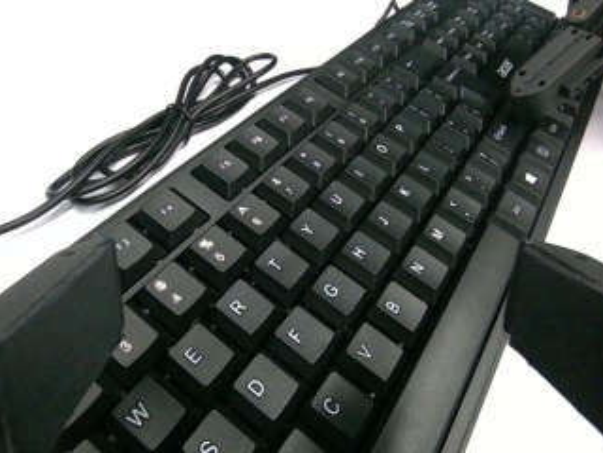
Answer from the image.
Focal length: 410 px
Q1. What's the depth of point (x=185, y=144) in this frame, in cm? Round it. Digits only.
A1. 18

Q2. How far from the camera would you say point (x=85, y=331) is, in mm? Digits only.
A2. 72

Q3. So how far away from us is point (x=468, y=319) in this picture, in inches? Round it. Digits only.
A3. 5

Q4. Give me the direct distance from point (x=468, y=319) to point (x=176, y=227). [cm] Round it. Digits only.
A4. 10

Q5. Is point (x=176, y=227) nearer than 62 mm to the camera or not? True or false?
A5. false

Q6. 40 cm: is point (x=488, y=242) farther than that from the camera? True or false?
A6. false

